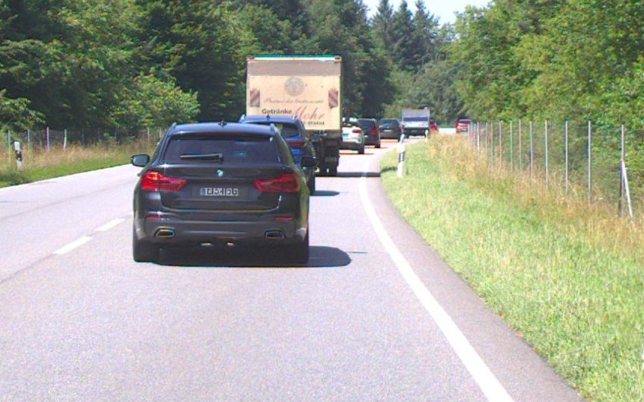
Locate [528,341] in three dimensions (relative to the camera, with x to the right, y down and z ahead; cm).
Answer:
(143, 96, 1798)

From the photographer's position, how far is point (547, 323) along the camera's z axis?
730 inches

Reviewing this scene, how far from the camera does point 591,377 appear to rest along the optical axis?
15.2 metres

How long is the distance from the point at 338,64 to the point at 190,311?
160 ft

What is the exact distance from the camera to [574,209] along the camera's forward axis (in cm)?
3645

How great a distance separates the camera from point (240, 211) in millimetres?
25879

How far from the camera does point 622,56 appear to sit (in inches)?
2596

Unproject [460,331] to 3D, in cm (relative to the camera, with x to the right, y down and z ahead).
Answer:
(100, 94, 1879)

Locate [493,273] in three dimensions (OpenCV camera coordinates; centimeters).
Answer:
(160, 68, 2446)

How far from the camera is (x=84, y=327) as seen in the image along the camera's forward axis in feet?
61.6

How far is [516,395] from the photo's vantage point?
570 inches

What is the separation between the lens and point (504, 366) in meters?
16.1

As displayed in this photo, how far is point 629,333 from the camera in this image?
17.2 metres
